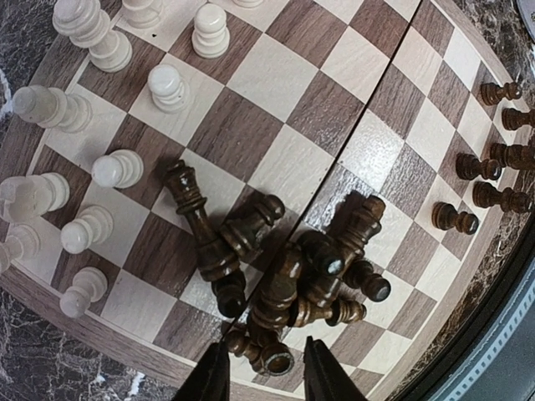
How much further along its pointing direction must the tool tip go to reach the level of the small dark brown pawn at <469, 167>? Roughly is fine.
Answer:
7 cm.
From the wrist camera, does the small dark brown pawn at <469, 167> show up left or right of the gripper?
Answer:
Right.
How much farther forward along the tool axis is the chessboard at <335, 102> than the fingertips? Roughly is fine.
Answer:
7 cm.
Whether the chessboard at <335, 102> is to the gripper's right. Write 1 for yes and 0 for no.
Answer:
1
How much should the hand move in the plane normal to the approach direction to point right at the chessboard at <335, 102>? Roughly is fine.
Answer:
3 cm to the right; 8 cm up.
